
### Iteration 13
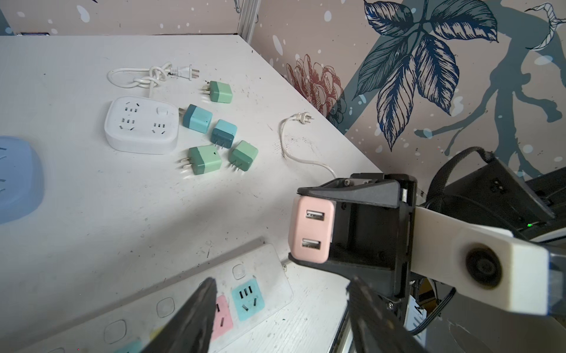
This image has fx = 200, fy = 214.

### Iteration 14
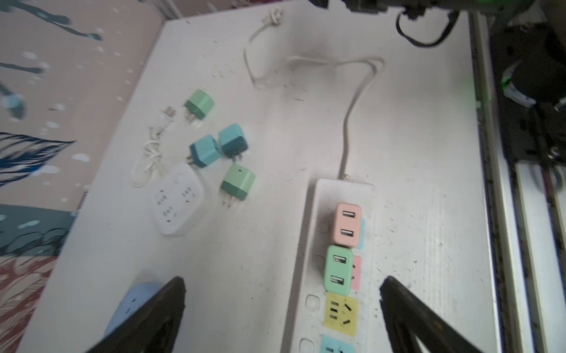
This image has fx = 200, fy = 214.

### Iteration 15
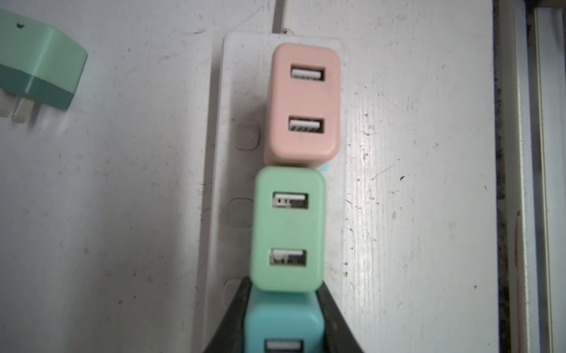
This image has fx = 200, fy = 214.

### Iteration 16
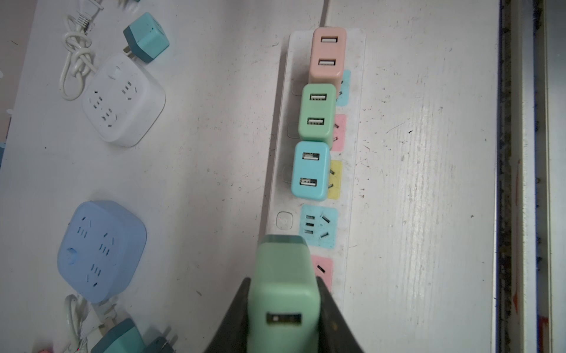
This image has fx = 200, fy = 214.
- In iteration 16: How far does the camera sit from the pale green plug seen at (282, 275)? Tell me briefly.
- Somewhere near 7.6 cm.
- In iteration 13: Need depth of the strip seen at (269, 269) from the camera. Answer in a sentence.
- It's 27.7 cm away.
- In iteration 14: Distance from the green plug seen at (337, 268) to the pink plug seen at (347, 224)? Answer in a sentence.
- I'd say 4.2 cm.
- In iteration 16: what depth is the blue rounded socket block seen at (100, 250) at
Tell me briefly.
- Somewhere near 23.8 cm.
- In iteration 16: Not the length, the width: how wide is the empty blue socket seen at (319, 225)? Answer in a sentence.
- My estimate is 3.3 cm.
